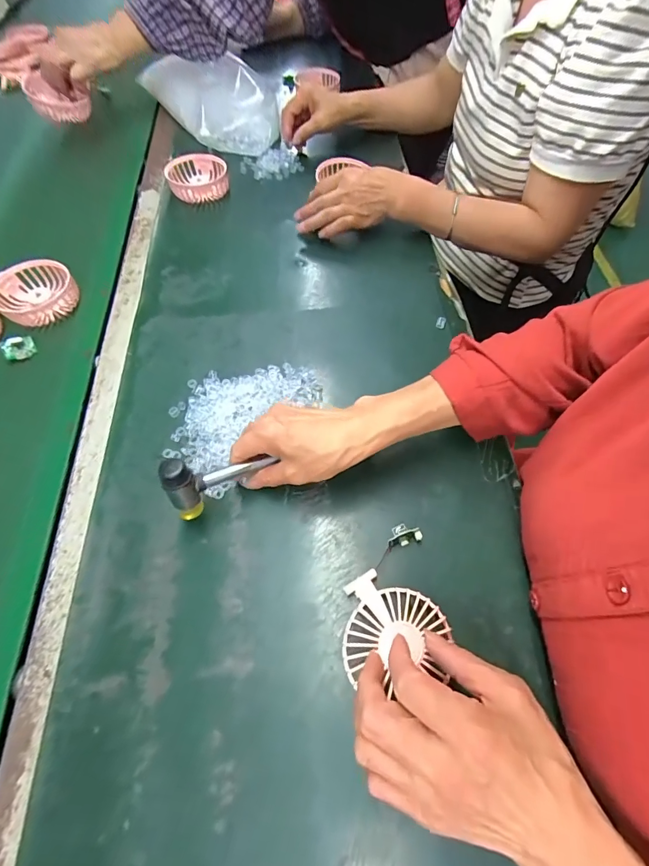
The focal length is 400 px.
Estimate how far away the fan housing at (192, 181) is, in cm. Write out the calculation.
Edge pixels: (164, 177), (229, 177)
True size ~ 9.9 cm
Apparent size = 229 - 164 = 65 px
Distance = focal length * true size / apparent size = 400 * 9.9 / 65 = 60.9 cm
